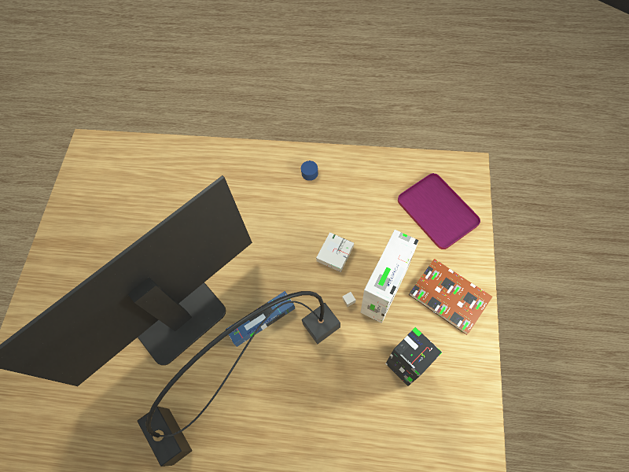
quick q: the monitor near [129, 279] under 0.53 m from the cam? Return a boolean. false
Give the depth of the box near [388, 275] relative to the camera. 1.07 m
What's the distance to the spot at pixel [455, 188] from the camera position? 1.37 m
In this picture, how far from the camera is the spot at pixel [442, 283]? 1.24 m
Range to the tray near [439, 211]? 1.34 m
